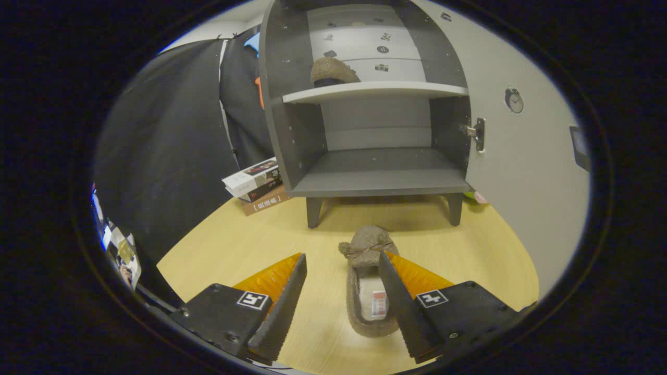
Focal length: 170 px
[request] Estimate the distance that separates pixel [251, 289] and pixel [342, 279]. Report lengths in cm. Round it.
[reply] 16 centimetres
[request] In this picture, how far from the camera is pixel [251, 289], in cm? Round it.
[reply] 7 centimetres
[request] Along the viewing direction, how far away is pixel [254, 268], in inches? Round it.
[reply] 9 inches
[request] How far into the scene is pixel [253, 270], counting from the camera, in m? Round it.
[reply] 0.21 metres
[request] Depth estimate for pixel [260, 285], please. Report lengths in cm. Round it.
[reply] 8 centimetres
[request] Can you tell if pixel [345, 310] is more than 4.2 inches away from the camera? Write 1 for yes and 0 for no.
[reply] 1
